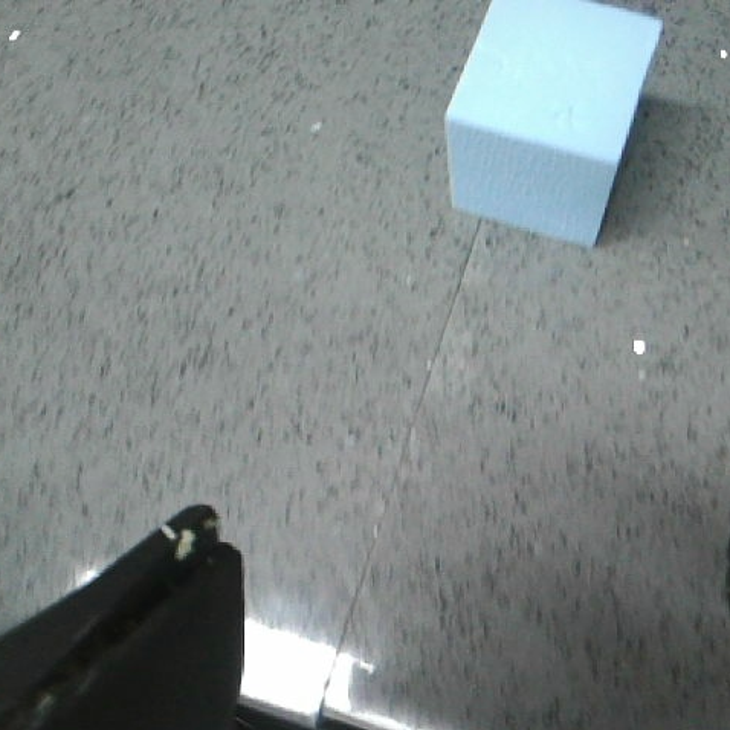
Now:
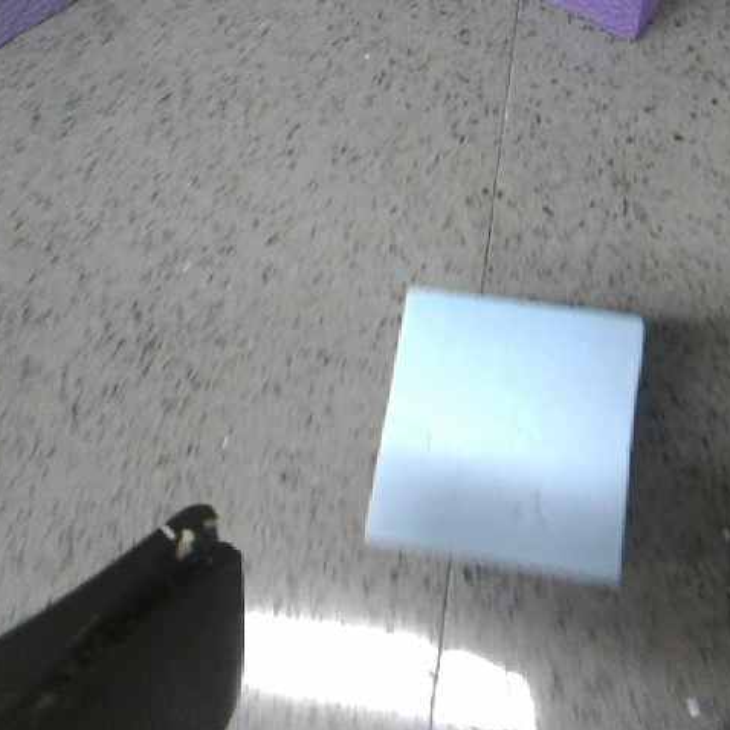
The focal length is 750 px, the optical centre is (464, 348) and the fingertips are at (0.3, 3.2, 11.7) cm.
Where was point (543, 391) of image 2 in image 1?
[585, 51]
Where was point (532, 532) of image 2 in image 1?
[564, 129]
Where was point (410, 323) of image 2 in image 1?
out of view
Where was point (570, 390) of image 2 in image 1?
[604, 54]
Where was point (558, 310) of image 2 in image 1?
[604, 9]
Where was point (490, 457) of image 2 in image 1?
[543, 82]
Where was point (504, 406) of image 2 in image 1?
[557, 55]
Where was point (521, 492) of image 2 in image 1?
[560, 106]
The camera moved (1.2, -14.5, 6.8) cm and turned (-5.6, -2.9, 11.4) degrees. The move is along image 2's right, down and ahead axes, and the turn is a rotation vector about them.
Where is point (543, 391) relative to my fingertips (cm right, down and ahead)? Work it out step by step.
Same point in image 1: (585, 51)
Lens distortion: small
With the camera's turn undone = (585, 51) rotated by (5.6, 2.9, -11.4) degrees = (558, -63)
Parallax in y = -63 - 391 = -454 px
Pixels from centre = -63 - 348 = -411 px
Depth = (focal length · move down - pixels from centre · move ahead) / parallax = (750 · (-14.5) - (-411) · 6.8) / (-454) = (-10875 - (-2794.8)) / (-454) = -8080.2 / (-454) = 17.8 cm
Right of the camera = (x - centre x) · depth / focal length = (543 - 464) · 17.8 / 750 = 1.9 cm
Down from the camera = (y - centre y) · depth / focal length = (391 - 348) · 17.8 / 750 = 1.0 cm
From the fingertips = (right, down, depth) - fingertips = (1.9, 1.0, 17.8) - (0.3, 3.2, 11.7) = (1.6, -2.2, 6.1) cm
Between the fingers? no
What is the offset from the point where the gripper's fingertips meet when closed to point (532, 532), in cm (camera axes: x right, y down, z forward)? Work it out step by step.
Same point in image 1: (564, 129)
Lens distortion: small
With the camera's turn undone = (564, 129) rotated by (5.6, 2.9, -11.4) degrees = (552, 25)
Parallax in y = 25 - 532 = -507 px
Pixels from centre = 25 - 348 = -323 px
Depth = (focal length · move down - pixels from centre · move ahead) / parallax = (750 · (-14.5) - (-323) · 6.8) / (-507) = (-10875 - (-2196.4)) / (-507) = -8678.6 / (-507) = 17.1 cm
Right of the camera = (x - centre x) · depth / focal length = (532 - 464) · 17.1 / 750 = 1.6 cm
Down from the camera = (y - centre y) · depth / focal length = (532 - 348) · 17.1 / 750 = 4.2 cm
From the fingertips = (right, down, depth) - fingertips = (1.6, 4.2, 17.1) - (0.3, 3.2, 11.7) = (1.3, 1.0, 5.4) cm
Between the fingers? no
